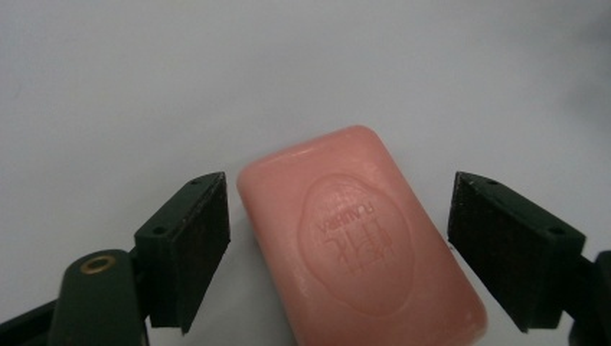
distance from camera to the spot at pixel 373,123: 142 millimeters
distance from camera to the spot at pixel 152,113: 141 millimeters
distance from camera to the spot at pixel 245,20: 167 millimeters
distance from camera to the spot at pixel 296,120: 142 millimeters
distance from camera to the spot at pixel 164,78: 150 millimeters
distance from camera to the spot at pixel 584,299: 59 millimeters
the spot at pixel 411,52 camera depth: 161 millimeters
